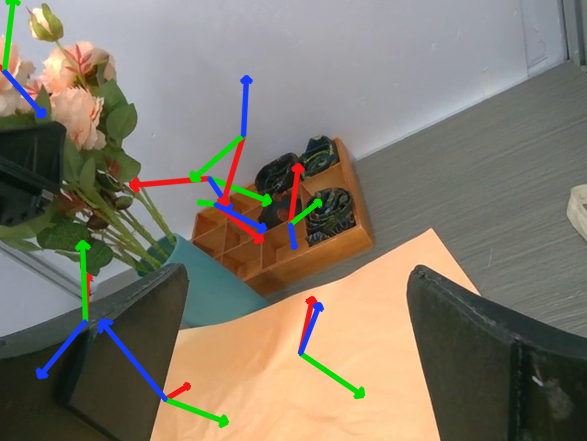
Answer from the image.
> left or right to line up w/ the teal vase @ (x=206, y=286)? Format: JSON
{"value": "left"}
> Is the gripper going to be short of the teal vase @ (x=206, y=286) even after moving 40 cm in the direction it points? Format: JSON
{"value": false}
